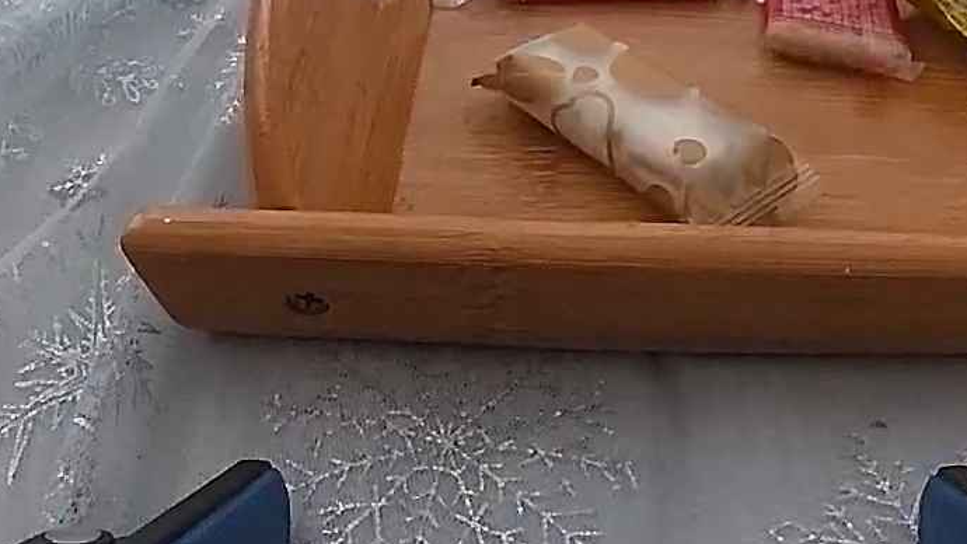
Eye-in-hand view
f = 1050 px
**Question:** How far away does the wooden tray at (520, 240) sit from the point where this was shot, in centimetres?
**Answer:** 17.0 cm

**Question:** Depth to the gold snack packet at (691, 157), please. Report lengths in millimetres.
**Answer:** 198 mm

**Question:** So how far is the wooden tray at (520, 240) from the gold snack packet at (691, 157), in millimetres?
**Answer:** 43 mm

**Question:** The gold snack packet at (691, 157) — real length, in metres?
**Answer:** 0.068 m

